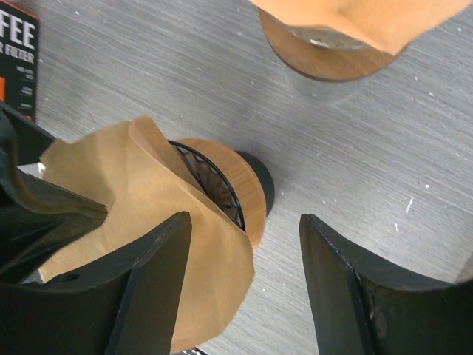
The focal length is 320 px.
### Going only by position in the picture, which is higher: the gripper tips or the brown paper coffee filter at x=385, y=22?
the brown paper coffee filter at x=385, y=22

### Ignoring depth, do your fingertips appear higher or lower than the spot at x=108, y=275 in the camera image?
higher

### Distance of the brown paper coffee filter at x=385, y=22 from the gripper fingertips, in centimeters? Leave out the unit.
9.9

